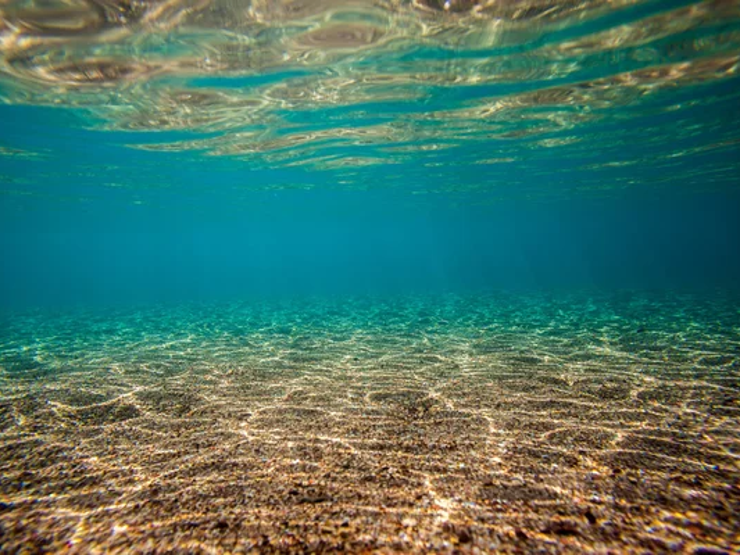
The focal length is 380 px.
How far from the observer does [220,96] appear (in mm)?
12297

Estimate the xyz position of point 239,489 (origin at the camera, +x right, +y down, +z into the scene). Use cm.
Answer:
(-112, 181, 321)

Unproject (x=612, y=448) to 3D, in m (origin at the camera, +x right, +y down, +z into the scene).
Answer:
(2.44, 1.73, 3.96)

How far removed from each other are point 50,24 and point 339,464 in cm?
1086

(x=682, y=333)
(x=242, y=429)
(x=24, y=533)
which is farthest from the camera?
(x=682, y=333)

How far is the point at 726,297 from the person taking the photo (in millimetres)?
19181

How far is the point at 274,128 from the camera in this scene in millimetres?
15669

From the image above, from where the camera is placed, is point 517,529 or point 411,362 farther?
point 411,362

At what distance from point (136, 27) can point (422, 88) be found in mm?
8090

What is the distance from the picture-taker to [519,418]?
4.84m

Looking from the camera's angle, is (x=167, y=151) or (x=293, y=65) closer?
(x=293, y=65)

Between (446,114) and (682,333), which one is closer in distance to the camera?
(682,333)

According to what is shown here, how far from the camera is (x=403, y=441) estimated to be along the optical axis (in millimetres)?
4195

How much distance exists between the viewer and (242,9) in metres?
7.94

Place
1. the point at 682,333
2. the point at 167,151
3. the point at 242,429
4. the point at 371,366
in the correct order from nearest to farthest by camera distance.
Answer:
the point at 242,429 < the point at 371,366 < the point at 682,333 < the point at 167,151

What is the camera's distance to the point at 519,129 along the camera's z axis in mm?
17423

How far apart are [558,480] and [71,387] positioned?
303 inches

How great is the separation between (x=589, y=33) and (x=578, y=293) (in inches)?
771

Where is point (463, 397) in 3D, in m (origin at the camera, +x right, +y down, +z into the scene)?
(1.37, 1.78, 5.72)

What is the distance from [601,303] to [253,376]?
18.2 m

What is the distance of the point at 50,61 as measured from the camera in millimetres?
9491

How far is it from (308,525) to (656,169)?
108 feet

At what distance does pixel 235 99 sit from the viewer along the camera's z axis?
12.6m
